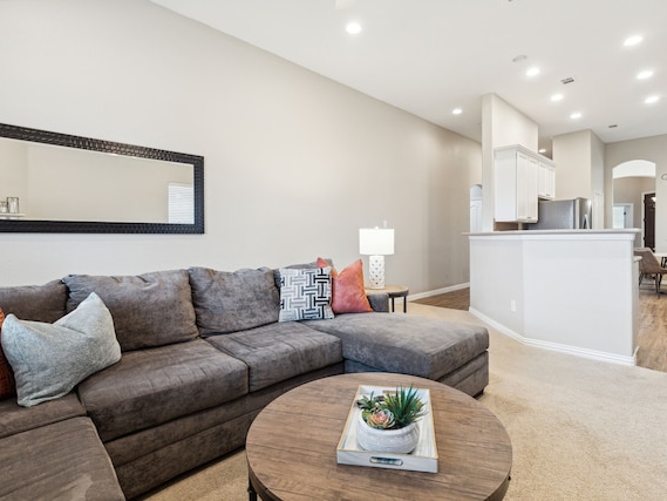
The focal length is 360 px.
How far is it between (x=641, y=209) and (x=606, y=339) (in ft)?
32.2

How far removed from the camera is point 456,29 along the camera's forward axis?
11.6 ft

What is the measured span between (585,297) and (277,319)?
2.67 m

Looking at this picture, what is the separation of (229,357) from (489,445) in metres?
1.36

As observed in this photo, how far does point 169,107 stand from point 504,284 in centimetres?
374

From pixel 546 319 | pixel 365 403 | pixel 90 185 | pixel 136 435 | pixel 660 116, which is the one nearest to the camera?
pixel 365 403

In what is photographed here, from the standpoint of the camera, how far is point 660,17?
3.25 m

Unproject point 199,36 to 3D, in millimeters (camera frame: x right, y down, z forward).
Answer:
(-1204, -1929, 3342)

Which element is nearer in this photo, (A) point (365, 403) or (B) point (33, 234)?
(A) point (365, 403)

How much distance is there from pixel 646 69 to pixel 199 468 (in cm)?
612

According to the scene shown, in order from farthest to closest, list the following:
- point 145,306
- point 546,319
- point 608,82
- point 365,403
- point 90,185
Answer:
point 608,82 → point 546,319 → point 90,185 → point 145,306 → point 365,403

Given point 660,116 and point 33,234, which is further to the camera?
point 660,116

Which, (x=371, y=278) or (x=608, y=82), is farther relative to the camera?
(x=608, y=82)

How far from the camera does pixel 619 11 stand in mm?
3179

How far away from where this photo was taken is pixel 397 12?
10.7 ft

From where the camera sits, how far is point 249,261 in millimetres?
3745

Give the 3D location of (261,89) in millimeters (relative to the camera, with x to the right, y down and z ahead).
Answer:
(-743, -1679, 3833)

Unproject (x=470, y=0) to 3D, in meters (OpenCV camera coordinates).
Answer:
(1.18, -2.15, 3.08)

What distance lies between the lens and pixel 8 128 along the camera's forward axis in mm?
2487

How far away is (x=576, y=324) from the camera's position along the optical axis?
318 cm

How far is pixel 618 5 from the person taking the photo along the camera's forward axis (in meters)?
3.10

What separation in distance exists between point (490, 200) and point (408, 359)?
12.7ft

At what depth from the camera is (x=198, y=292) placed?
255 cm
